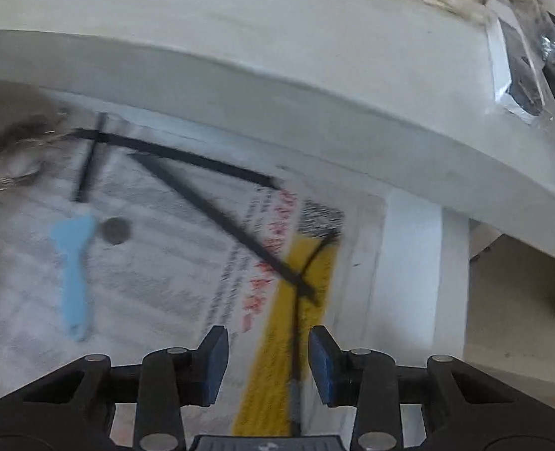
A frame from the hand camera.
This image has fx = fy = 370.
Of the surface at (145, 385) and the surface at (188, 244), the one farther from the camera is the surface at (188, 244).
As the crow flies, the surface at (56, 273) to the surface at (426, 88) is 8.7 inches.
Between the surface at (56, 273) and the surface at (426, 88), the more distant from the lens is the surface at (56, 273).
From the viewpoint of this photo, the surface at (238, 264) is 8.9 inches away.
Along the camera's viewing axis, the surface at (175, 60) is 4.4 inches out.
The surface at (500, 97) appears at a camera distance of 4.6 inches.
